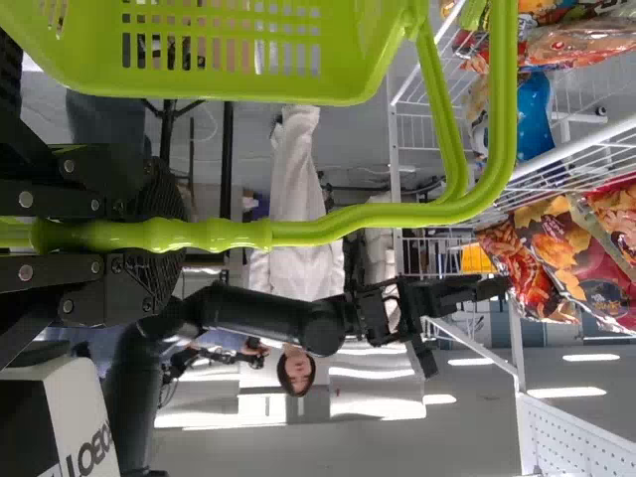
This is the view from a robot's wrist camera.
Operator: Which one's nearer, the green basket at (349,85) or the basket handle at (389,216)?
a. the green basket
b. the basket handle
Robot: b. the basket handle
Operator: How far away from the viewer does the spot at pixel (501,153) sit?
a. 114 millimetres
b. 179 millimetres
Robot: b. 179 millimetres
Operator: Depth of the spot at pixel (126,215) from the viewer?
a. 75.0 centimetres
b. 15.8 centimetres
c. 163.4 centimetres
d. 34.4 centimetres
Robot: b. 15.8 centimetres
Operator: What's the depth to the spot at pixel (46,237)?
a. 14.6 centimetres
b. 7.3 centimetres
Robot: a. 14.6 centimetres
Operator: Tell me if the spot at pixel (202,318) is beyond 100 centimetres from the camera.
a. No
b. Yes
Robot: a. No
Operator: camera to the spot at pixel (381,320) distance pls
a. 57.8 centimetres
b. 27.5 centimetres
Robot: a. 57.8 centimetres
